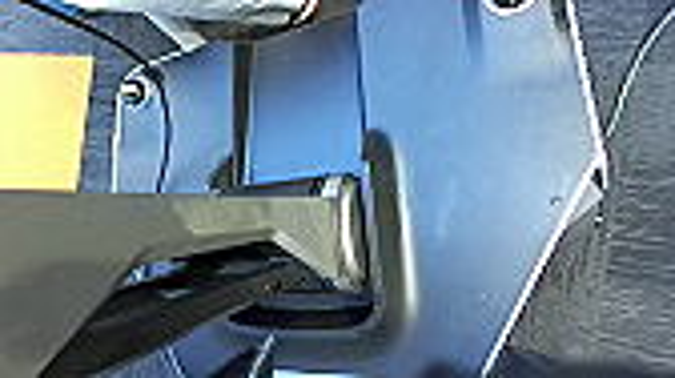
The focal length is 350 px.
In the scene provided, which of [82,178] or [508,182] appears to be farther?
[82,178]

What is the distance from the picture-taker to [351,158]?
0.448 meters

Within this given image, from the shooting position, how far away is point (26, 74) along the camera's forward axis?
1018mm

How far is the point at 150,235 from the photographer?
0.155m

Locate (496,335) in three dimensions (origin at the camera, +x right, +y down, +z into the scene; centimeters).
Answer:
(16.5, 14.1, 34.3)

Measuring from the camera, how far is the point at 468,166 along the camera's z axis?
37.5 cm

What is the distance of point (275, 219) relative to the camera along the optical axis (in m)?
0.253

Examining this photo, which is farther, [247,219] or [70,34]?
[70,34]

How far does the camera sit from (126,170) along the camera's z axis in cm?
55.2

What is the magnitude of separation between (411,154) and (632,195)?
0.410 meters

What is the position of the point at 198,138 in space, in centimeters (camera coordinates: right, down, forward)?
(-18.8, -7.8, 51.1)

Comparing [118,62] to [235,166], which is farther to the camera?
[118,62]

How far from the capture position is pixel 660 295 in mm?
525

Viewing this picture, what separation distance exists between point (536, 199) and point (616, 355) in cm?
40.0

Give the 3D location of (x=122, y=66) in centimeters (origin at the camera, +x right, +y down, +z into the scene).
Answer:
(-55.7, -34.1, 94.6)

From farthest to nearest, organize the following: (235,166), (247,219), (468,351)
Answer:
(235,166)
(468,351)
(247,219)

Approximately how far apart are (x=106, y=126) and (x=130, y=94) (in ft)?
1.699

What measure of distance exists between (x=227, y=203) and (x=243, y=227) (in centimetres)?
2.1

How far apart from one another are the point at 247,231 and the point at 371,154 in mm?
218

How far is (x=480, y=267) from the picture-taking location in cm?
35.7

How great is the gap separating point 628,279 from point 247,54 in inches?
26.99

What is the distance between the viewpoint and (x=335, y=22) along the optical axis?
0.512 meters

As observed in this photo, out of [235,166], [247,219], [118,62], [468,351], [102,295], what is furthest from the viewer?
[118,62]
